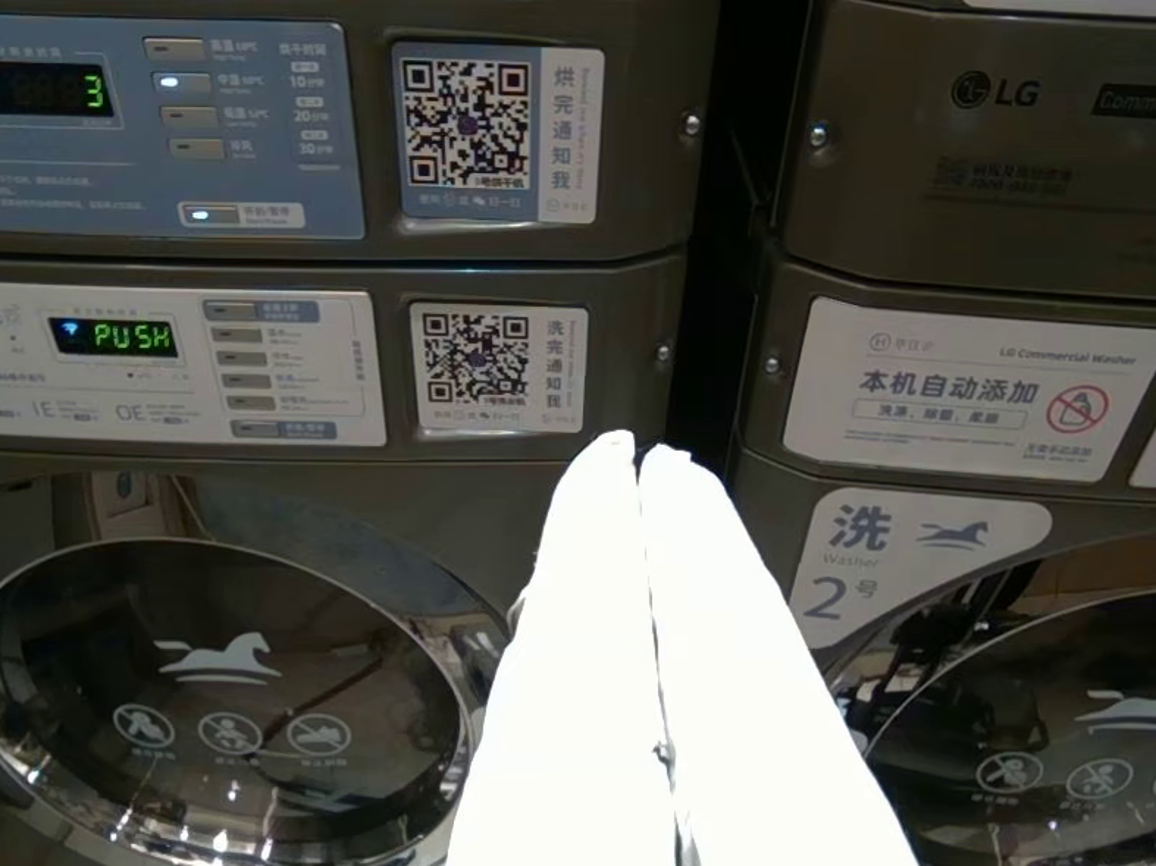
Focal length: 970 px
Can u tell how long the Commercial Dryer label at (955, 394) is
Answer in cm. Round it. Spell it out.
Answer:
Nineteen centimetres.
